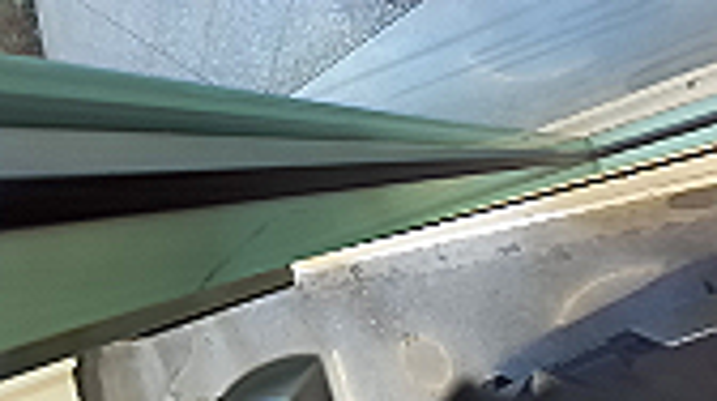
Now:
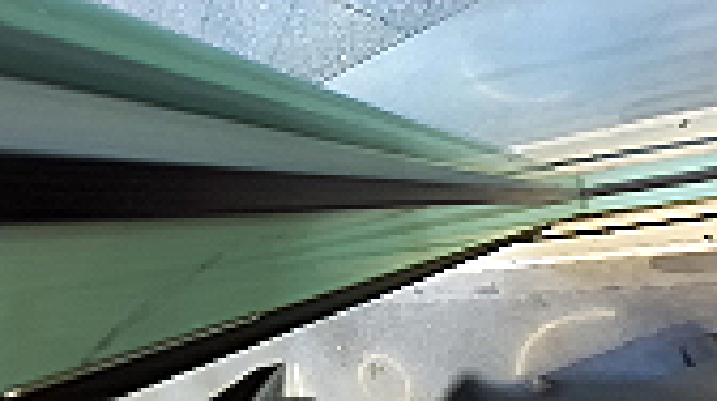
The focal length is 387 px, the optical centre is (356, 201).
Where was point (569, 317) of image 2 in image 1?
[592, 266]
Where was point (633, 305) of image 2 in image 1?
[654, 245]
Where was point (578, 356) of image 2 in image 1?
[603, 301]
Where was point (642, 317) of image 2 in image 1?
[664, 257]
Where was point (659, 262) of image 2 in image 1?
[676, 200]
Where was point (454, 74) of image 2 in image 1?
[460, 45]
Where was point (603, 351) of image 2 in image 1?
[628, 294]
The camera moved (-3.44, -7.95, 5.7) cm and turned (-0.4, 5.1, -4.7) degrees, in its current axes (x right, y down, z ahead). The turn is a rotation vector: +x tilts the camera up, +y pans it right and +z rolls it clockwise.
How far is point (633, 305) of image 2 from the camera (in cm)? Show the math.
Match in image 1: (654, 245)
Lens distortion: small
With the camera's turn undone = (654, 245) rotated by (0.4, -5.1, 4.7) degrees = (598, 261)
Shift in y = 261 - 305 = -44 px
Pixels from centre = 261 - 201 = 60 px
Depth = (focal length · move down - pixels from centre · move ahead) / shift = (387 · (-7.95) - 60 · 5.7) / (-44) = (-3076.65 - 342) / (-44) = -3418.65 / (-44) = 77.7 cm
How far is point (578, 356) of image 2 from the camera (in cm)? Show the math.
Match in image 1: (603, 301)
Lens distortion: small
With the camera's turn undone = (603, 301) rotated by (0.4, -5.1, 4.7) degrees = (548, 311)
Shift in y = 311 - 356 = -45 px
Pixels from centre = 311 - 201 = 110 px
Depth = (focal length · move down - pixels from centre · move ahead) / shift = (387 · (-7.95) - 110 · 5.7) / (-45) = (-3076.65 - 627) / (-45) = -3703.65 / (-45) = 82.3 cm
